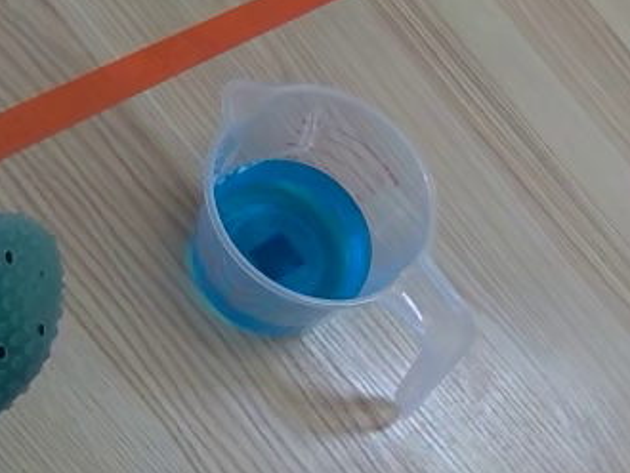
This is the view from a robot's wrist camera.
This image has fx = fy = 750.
(1) Am I right that the spot at pixel x=245, y=140 is closer to the camera than the spot at pixel x=482, y=411, or not?
Solution: Yep.
(2) Give the 3D distance separating the spot at pixel x=128, y=20 and the spot at pixel x=482, y=411. Report lengths in cm.
Solution: 26.7
(3) Find which of the spot at pixel x=128, y=20 and the spot at pixel x=180, y=365 lies farther from the camera.
Solution: spot at pixel x=128, y=20
(4) Who's closer to the camera, the spot at pixel x=231, y=451 or the spot at pixel x=493, y=309?
Solution: spot at pixel x=231, y=451
(5) What depth does the camera see the spot at pixel x=165, y=130 at in cm?
Solution: 37.6
(6) Distance from the spot at pixel x=245, y=140 to the spot at pixel x=165, y=130 in cm?
Solution: 7.7
